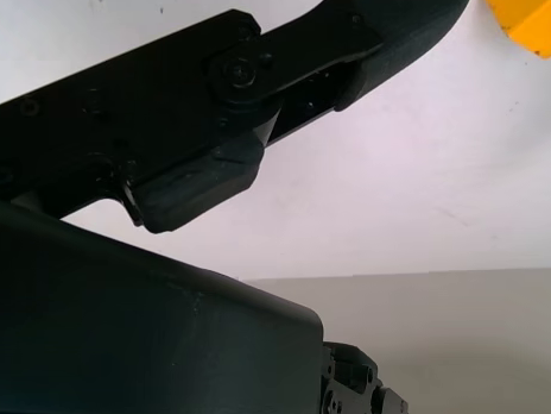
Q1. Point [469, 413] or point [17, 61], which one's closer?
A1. Point [17, 61].

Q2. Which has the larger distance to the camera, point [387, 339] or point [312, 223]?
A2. Point [387, 339].

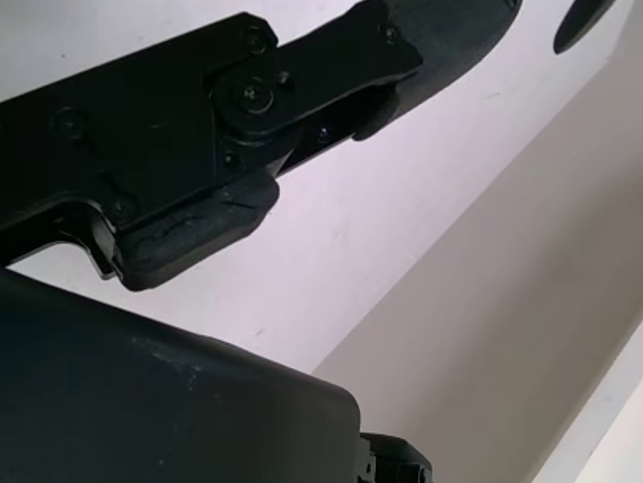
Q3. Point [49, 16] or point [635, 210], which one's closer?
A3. Point [49, 16].

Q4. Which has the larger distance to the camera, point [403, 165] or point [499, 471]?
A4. Point [499, 471].

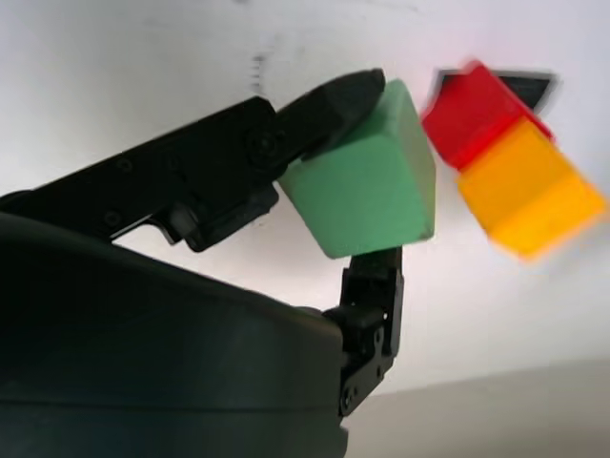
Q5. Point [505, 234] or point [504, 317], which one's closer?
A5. Point [505, 234].

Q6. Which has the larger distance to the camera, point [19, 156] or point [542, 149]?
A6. Point [19, 156].

